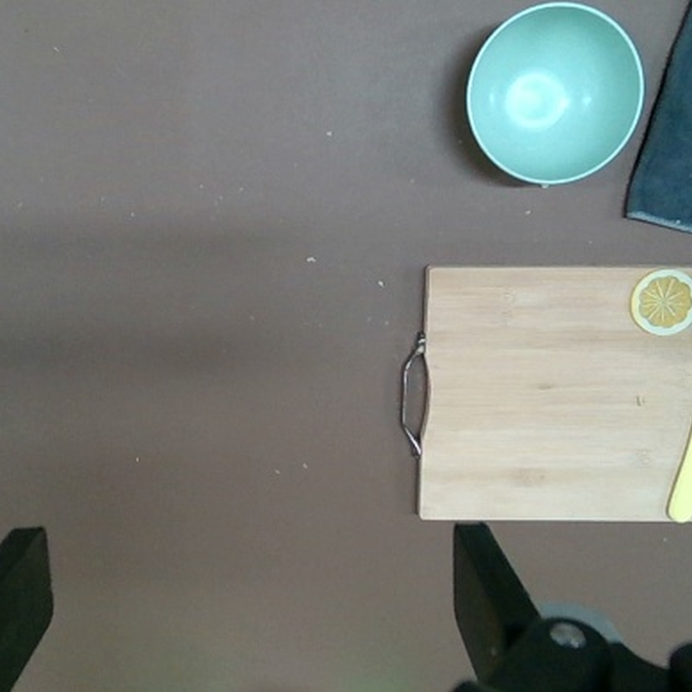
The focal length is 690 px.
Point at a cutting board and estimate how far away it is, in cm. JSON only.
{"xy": [561, 407], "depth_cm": 60.7}
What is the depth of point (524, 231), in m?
0.590
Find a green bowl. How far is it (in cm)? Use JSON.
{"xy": [556, 87], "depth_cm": 55.3}
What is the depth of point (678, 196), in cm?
57.6
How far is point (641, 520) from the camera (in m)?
0.628
